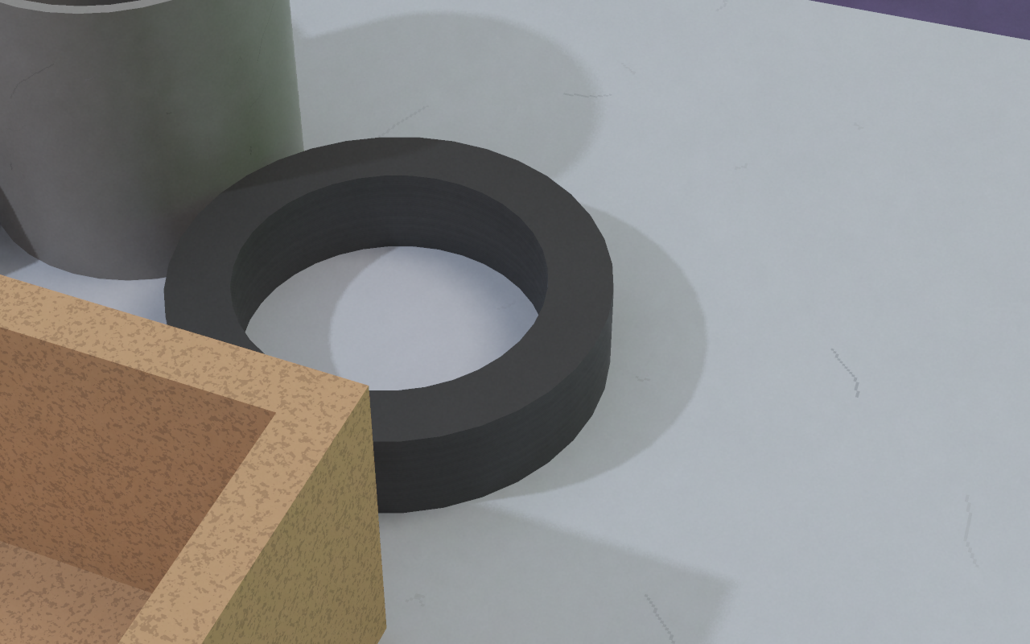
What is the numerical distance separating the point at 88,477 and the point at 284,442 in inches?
2.56

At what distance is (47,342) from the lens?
14.78 inches

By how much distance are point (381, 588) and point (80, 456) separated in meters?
0.068

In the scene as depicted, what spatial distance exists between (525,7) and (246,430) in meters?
0.252

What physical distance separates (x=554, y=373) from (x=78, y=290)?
0.134 metres

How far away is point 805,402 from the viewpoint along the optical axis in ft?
1.533

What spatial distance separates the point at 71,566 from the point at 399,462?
7.6 centimetres

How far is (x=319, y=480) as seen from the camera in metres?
0.355

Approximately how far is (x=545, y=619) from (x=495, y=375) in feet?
0.187

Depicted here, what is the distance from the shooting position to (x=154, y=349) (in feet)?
1.226

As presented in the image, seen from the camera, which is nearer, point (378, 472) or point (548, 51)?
point (378, 472)

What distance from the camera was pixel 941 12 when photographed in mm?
1968

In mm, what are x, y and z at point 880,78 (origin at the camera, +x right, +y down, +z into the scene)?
(106, -70, 561)

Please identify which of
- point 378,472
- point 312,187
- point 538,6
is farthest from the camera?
point 538,6

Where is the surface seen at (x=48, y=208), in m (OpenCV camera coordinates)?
(-0.117, -0.029, 0.487)

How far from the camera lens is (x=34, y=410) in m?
0.393

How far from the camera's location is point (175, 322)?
0.452 metres

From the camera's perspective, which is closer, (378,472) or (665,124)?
(378,472)

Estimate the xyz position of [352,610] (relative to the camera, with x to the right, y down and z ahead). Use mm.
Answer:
(-33, 59, 393)

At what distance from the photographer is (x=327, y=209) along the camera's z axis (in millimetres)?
493

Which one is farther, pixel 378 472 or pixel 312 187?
pixel 312 187

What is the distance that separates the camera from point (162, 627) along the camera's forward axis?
0.326m

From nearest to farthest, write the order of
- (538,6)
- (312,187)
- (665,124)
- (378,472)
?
(378,472) → (312,187) → (665,124) → (538,6)
